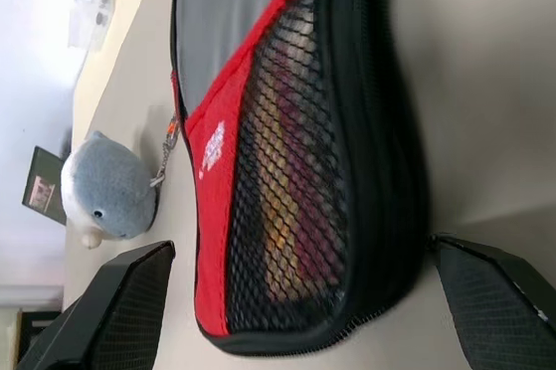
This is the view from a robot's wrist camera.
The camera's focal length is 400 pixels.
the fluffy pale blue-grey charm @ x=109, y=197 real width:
67 mm
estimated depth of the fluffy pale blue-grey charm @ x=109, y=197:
286 mm
